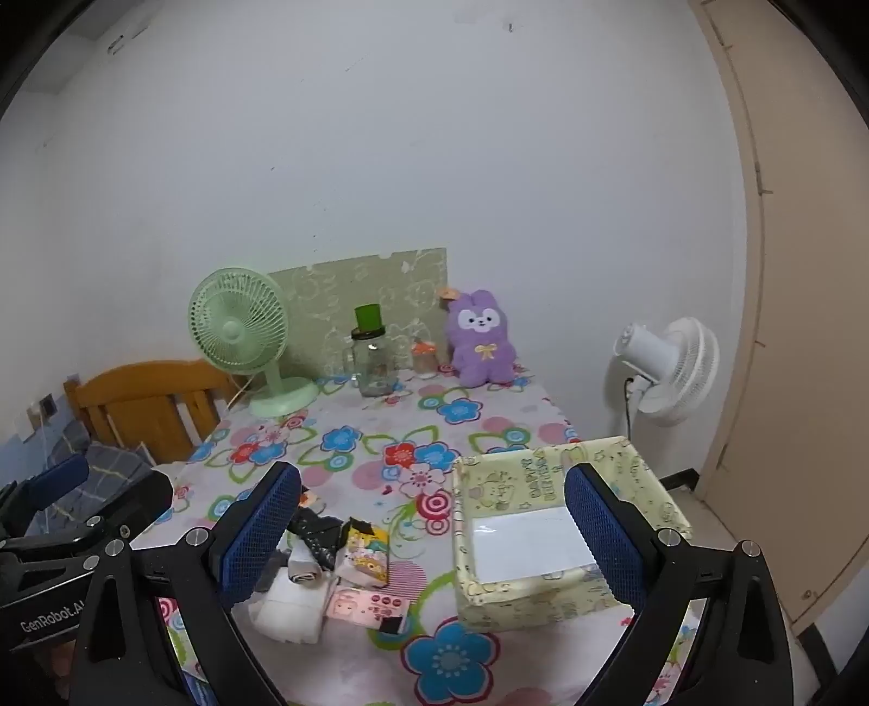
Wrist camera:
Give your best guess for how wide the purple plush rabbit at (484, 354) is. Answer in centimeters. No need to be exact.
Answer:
12 cm.
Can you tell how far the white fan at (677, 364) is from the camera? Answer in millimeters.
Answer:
646 mm.
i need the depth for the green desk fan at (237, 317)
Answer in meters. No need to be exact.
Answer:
0.53 m.
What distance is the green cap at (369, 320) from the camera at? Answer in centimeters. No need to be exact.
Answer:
65 cm.
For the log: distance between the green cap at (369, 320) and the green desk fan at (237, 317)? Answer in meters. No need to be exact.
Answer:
0.26 m.
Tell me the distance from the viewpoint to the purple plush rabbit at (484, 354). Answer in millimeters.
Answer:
686 mm.
